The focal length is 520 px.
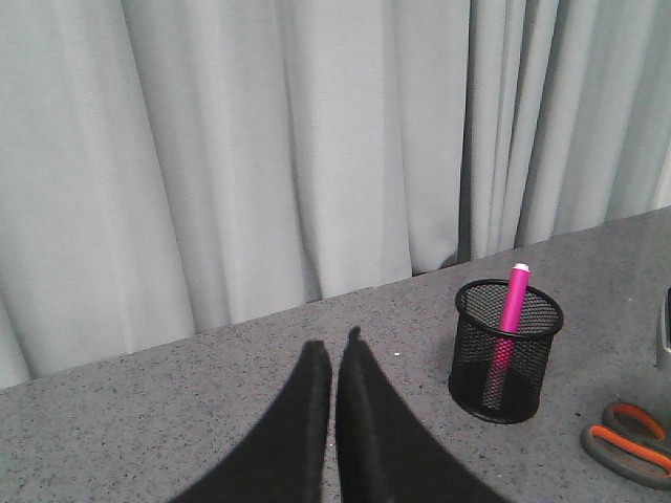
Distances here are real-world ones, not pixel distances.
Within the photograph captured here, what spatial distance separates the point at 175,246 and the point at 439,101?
0.35 m

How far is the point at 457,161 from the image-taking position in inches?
26.70

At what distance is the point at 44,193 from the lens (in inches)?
18.43

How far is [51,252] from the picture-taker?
48.9 cm

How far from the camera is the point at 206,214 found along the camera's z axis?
0.54 meters

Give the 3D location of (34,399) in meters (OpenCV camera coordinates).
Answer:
(-0.277, 0.155, 0.479)

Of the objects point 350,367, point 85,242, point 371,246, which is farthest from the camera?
point 371,246

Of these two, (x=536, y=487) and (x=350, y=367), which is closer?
(x=350, y=367)

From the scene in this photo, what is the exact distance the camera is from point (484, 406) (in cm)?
45.5

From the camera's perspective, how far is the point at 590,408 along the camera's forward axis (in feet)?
1.54

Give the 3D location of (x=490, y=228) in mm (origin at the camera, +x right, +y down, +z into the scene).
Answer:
(218, -2, 733)

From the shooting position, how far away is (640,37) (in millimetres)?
700

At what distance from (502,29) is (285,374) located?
18.13 inches

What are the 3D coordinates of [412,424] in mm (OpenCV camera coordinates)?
(12, 29, 79)

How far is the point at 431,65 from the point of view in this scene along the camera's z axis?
0.60 m

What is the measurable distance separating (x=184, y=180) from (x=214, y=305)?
156 millimetres

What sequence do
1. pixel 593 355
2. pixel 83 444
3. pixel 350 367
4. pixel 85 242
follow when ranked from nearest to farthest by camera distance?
1. pixel 350 367
2. pixel 83 444
3. pixel 85 242
4. pixel 593 355

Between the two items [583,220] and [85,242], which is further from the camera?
[583,220]

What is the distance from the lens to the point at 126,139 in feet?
1.44

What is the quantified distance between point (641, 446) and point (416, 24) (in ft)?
1.50

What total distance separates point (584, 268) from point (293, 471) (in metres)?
0.72

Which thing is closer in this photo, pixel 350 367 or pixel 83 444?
pixel 350 367

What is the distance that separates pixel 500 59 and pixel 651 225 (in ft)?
1.32
